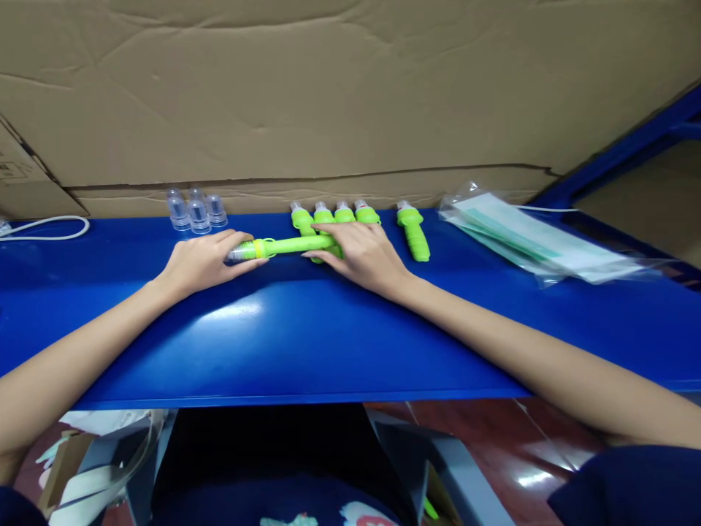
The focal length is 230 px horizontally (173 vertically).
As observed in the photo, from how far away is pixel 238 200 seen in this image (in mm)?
401

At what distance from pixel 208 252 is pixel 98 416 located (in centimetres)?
92.4

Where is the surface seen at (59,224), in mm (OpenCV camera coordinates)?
(-500, -97, 249)

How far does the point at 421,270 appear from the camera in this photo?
466 mm

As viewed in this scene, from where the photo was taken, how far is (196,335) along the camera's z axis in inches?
8.86

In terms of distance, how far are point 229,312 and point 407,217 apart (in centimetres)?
36.6

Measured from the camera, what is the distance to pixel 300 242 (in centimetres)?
29.7

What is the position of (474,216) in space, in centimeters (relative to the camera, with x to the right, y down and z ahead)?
(19.1, -10.6, 53.4)

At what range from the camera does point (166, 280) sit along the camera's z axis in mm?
202

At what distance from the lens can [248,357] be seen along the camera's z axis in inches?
9.19

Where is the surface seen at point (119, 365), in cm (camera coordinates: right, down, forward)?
(-22.3, 14.3, 16.7)

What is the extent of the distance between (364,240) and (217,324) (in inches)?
8.54

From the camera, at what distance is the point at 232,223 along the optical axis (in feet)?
1.41

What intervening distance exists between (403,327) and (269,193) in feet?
1.12

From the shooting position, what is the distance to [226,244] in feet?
0.76

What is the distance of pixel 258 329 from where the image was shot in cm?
25.8
